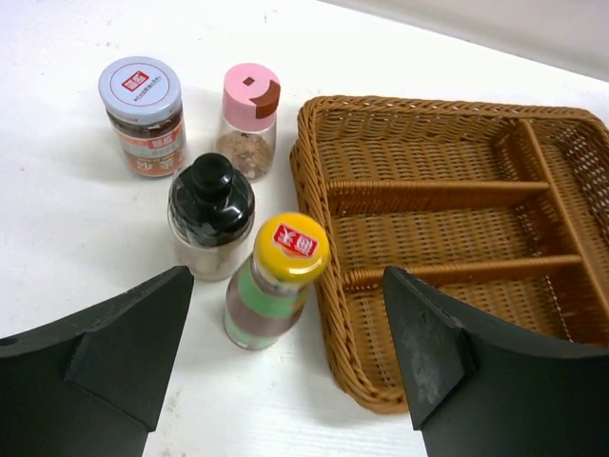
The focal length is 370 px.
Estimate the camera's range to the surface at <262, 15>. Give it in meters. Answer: 0.489
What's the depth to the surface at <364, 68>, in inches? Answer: 19.3
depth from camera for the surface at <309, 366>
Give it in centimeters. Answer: 32.7
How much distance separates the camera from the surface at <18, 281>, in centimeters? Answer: 30.6
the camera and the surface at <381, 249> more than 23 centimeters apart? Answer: yes
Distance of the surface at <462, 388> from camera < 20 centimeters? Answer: yes
